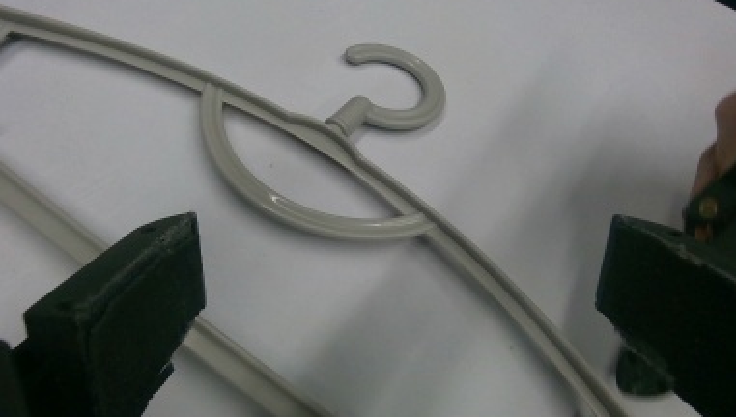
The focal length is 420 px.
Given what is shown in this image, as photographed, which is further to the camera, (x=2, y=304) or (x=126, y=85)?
(x=126, y=85)

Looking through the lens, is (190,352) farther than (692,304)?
Yes

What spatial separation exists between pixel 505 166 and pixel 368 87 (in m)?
0.086

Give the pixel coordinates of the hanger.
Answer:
(360, 211)

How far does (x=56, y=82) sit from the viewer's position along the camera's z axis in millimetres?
194

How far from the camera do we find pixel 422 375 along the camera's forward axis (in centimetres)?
15.6

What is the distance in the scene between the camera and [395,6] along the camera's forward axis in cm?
27.8

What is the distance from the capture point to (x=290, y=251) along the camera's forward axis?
17.1cm

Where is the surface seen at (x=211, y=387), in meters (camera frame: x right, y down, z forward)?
(-0.053, 0.060, 0.140)

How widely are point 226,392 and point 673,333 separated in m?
0.127

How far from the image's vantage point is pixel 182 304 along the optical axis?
81 millimetres

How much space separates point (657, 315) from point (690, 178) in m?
0.211

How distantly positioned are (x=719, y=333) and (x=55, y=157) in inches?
8.67

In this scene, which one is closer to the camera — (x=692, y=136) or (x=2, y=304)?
(x=2, y=304)

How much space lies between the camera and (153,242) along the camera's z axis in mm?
76

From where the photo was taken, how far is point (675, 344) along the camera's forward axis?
0.247ft

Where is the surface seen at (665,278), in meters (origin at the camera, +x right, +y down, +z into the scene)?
(0.054, 0.013, 0.076)

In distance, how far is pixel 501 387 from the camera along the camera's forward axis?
159mm
